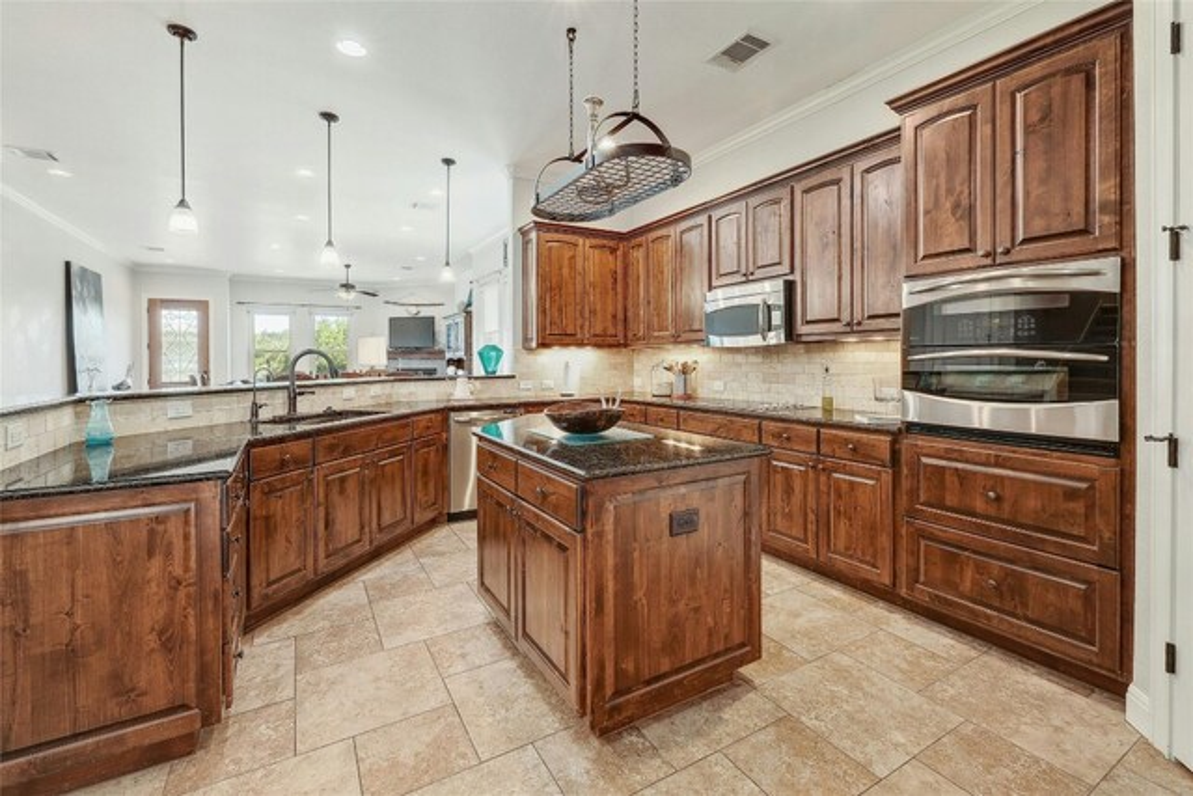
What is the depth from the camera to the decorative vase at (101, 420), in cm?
233.0
